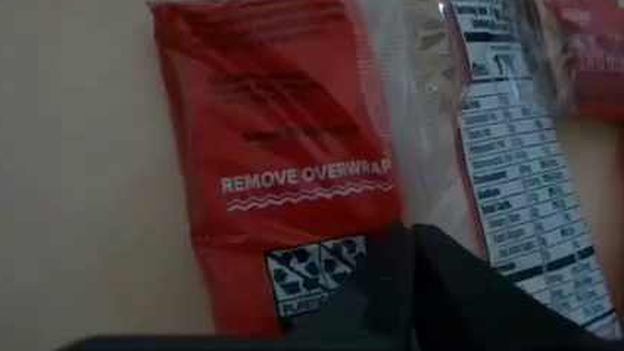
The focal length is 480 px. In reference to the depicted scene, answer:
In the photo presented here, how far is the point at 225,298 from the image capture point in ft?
0.316

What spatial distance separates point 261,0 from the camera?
103 mm

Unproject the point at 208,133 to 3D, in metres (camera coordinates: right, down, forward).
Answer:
(-0.021, -0.009, 0.100)

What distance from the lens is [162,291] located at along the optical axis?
9.8 centimetres

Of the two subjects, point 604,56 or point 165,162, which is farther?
point 604,56

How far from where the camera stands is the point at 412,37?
0.110 metres

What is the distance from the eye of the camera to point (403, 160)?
106 millimetres

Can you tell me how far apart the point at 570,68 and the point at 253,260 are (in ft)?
0.320

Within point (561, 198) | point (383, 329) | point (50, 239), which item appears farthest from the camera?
point (561, 198)

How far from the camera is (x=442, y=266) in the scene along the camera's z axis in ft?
0.258

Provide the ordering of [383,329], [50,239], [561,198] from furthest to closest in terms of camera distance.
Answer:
[561,198] → [50,239] → [383,329]

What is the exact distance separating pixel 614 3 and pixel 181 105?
4.86 inches

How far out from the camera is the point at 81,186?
3.87 inches

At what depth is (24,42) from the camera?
0.329ft

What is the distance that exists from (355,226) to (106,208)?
49 millimetres

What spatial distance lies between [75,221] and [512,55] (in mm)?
109

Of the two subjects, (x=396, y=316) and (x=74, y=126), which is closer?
(x=396, y=316)

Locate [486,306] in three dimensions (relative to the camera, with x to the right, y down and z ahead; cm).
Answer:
(2.4, 1.8, 6.4)

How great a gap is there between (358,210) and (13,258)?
0.064m

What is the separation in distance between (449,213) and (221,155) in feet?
0.173

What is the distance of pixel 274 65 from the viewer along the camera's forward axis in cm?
10.1

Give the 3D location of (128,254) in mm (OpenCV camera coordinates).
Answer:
(-35, 15, 98)

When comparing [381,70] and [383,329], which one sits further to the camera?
[381,70]
